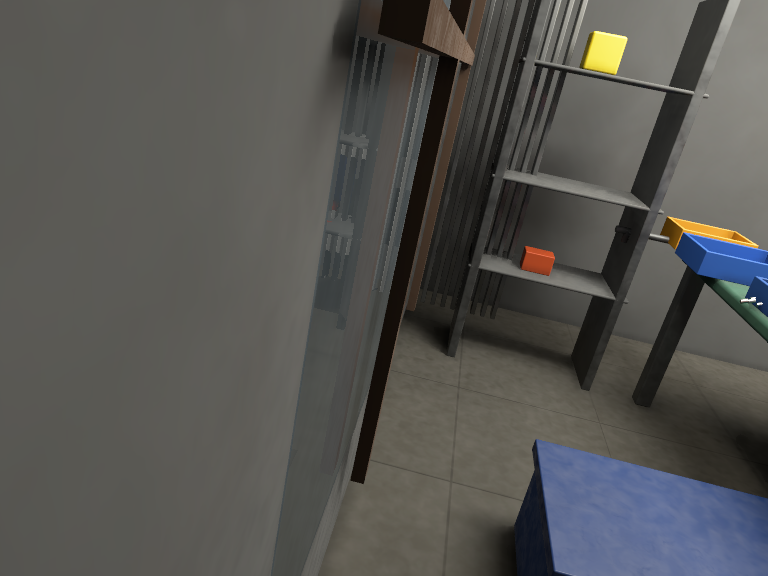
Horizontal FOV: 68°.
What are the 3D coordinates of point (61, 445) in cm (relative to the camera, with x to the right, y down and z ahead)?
(-11.1, 5.4, 19.4)

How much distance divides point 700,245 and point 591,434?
0.83 m

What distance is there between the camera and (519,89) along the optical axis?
2.18m

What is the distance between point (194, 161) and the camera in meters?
0.24

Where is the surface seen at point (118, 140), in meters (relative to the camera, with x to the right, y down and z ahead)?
(-0.087, -0.048, 0.185)

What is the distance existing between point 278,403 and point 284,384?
0.02 meters

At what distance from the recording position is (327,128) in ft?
1.48

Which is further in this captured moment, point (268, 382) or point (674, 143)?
point (674, 143)

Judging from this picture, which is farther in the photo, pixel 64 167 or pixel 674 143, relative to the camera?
pixel 674 143

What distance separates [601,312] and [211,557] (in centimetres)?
241.3

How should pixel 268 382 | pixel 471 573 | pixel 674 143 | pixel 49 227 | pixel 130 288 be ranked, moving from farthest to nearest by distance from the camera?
pixel 674 143 → pixel 471 573 → pixel 268 382 → pixel 130 288 → pixel 49 227

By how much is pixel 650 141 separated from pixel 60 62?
267.1 cm

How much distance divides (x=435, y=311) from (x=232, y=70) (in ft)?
9.38

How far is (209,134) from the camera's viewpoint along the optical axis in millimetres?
248

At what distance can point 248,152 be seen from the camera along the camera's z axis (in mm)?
298

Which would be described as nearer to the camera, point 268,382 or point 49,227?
point 49,227

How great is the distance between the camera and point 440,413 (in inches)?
86.57

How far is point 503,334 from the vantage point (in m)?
2.98

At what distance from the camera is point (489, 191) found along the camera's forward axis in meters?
2.36

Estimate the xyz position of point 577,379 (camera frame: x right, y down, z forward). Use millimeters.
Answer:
(915, 433, 2671)

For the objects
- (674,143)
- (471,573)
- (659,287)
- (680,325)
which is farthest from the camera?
(659,287)

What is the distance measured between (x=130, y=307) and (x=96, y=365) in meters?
0.03

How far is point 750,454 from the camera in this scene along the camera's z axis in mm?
2350
